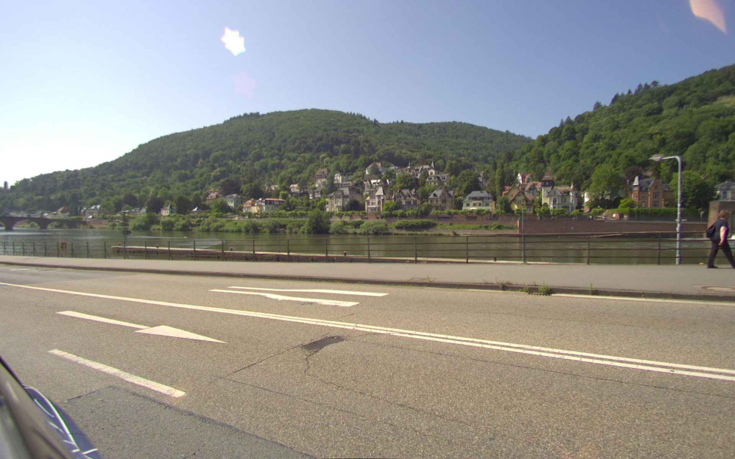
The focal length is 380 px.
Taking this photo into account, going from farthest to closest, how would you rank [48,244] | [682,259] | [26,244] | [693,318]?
[26,244]
[48,244]
[682,259]
[693,318]

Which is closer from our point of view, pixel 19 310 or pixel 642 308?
pixel 642 308

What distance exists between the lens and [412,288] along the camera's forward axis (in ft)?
35.7

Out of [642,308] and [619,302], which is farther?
[619,302]

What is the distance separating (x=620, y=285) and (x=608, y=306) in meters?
1.92

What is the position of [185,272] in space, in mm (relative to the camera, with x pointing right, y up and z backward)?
(-7518, -1823, -16279)

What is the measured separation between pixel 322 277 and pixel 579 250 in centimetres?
882

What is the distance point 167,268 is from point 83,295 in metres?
7.20

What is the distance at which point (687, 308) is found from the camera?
24.4 ft

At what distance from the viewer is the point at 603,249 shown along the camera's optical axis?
502 inches

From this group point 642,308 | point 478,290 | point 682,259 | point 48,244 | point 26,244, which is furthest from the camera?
point 26,244

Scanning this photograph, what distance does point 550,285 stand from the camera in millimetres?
9653

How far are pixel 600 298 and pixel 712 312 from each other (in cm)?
192

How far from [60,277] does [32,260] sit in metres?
13.7

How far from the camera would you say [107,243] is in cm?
2349

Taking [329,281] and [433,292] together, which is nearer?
[433,292]

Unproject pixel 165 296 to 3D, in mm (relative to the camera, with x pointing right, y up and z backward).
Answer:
(-5301, -1796, -10325)

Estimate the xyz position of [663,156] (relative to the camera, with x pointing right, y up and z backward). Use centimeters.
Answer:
(1099, 256, -1393)

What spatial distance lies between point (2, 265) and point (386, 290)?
27417 mm

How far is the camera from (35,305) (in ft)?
30.0

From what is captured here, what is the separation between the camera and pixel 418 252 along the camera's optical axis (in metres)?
15.0

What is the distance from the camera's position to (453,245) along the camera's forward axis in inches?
570

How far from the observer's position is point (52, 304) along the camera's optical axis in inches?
365
